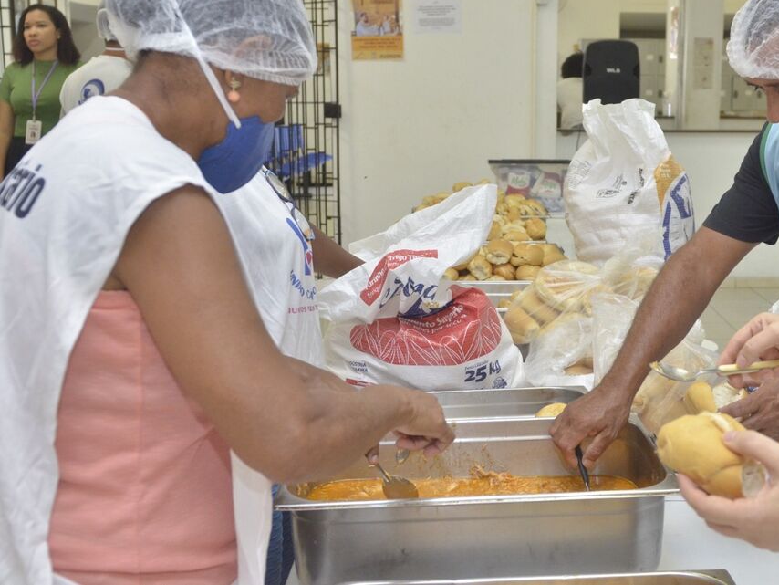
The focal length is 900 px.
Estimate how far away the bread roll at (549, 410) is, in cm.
177.0
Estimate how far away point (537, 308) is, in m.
2.43
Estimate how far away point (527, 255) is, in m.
3.04
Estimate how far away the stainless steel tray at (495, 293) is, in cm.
286.3
